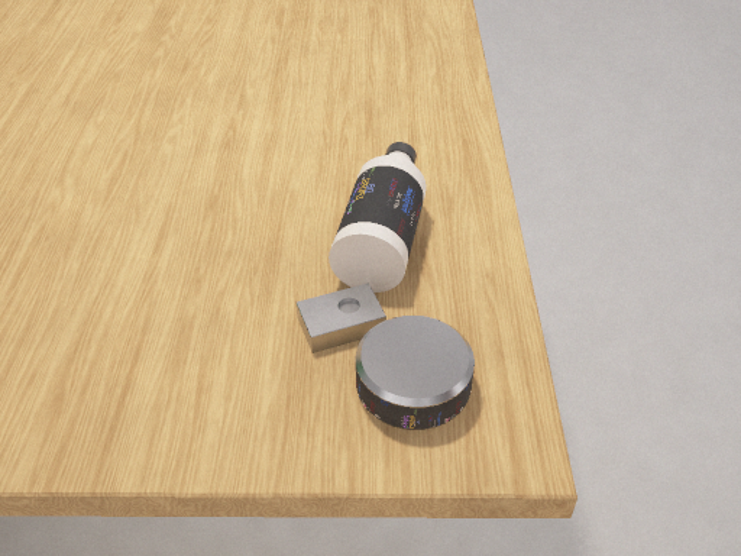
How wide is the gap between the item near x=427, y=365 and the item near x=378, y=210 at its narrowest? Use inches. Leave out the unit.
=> 2
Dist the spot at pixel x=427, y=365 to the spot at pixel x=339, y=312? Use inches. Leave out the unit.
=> 4
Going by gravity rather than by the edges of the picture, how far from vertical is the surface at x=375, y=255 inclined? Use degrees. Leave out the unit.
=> 0
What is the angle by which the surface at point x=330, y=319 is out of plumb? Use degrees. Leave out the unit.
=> 90
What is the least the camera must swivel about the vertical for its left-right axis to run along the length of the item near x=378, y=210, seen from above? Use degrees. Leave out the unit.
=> 78
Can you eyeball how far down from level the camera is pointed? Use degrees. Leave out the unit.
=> 44
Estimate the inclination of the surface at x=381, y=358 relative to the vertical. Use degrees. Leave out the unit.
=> 90
